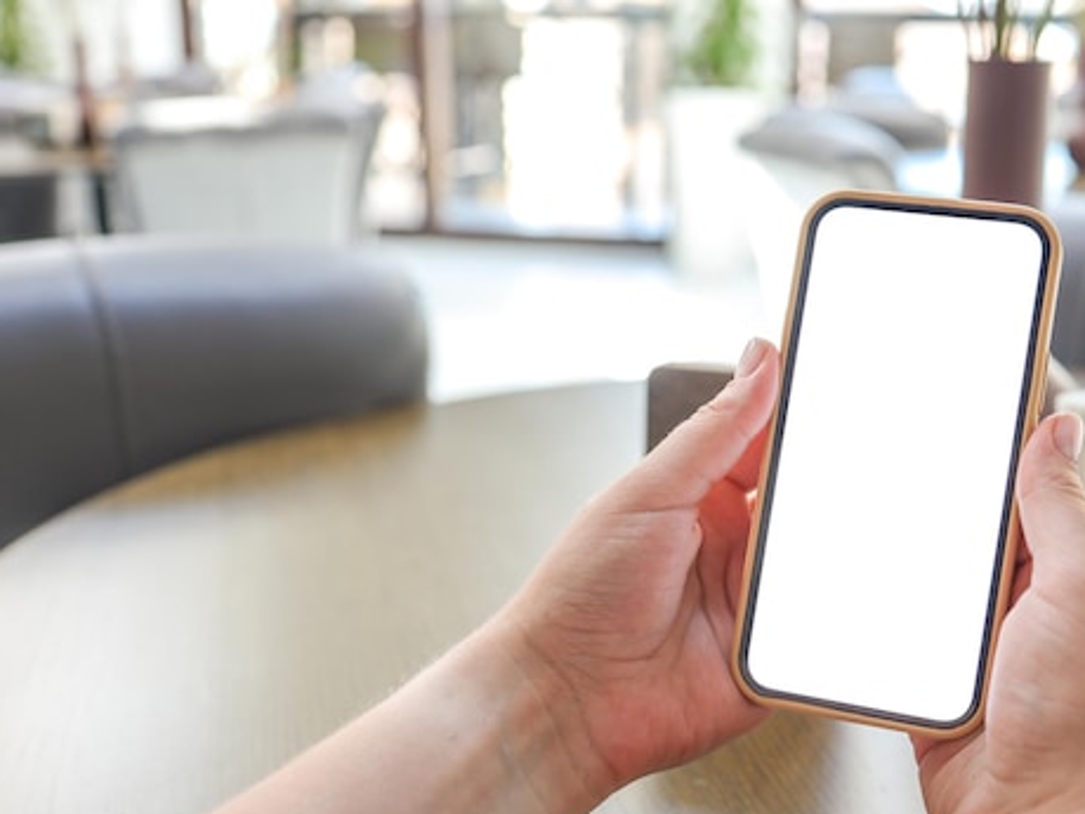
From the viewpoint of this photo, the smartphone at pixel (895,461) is 0.651 metres away.
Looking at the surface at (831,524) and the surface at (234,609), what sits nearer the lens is the surface at (831,524).
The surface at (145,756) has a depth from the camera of 0.708 metres.
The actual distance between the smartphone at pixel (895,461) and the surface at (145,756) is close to 0.243 metres.
